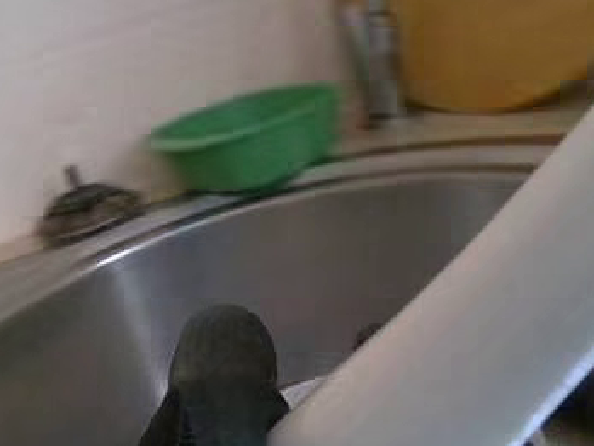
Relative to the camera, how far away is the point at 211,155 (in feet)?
1.462

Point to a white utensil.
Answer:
[533,273]

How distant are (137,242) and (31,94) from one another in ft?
0.445

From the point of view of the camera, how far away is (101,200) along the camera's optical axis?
47.4 centimetres

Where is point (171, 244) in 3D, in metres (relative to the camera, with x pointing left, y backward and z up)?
(0.081, -0.445, -0.014)

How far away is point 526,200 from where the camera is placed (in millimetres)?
79

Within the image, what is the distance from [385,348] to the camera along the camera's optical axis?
68mm

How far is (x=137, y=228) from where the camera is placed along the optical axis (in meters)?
0.453

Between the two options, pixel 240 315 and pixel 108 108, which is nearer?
pixel 240 315

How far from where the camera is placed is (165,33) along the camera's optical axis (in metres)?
0.526

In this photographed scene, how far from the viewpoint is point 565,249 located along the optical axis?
75 millimetres

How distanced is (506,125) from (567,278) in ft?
1.357

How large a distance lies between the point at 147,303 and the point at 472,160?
220 mm

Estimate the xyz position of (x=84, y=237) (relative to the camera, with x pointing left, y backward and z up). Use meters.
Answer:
(0.140, -0.452, -0.010)

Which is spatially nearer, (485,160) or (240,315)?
(240,315)

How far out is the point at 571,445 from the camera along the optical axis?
40.1 cm

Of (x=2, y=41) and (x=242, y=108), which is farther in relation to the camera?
(x=242, y=108)

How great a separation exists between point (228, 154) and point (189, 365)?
375 mm
